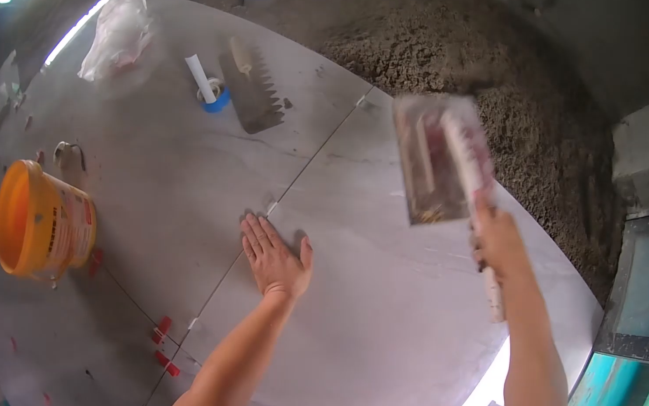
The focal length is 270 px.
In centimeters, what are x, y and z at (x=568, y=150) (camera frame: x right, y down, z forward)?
(84.4, -19.7, 63.6)

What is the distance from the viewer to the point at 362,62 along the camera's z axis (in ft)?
2.087

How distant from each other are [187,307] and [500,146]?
2.827ft

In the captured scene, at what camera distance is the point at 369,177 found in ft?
1.809

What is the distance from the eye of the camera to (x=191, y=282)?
0.493 metres

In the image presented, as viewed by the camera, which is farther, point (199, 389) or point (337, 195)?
point (337, 195)

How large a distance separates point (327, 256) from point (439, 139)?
0.303m

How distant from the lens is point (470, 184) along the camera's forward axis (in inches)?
13.80

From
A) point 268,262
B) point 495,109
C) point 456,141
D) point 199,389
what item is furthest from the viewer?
point 495,109

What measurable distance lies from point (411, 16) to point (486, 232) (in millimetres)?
810

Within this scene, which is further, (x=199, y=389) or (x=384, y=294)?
(x=384, y=294)

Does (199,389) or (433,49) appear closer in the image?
(199,389)

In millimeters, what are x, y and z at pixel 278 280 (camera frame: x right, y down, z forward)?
(-84, 139, 468)

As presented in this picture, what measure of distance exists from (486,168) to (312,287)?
389 millimetres

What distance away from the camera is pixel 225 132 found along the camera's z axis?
562 millimetres

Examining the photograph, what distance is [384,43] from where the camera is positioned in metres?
0.644

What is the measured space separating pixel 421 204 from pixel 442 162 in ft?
0.242

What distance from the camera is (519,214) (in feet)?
1.834

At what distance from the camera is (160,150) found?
0.547 meters

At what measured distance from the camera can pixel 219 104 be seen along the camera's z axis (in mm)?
565

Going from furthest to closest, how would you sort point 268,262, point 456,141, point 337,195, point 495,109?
point 495,109, point 337,195, point 268,262, point 456,141

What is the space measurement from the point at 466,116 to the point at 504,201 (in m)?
0.289

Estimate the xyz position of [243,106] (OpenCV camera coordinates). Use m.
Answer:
(-0.187, -0.222, 0.570)
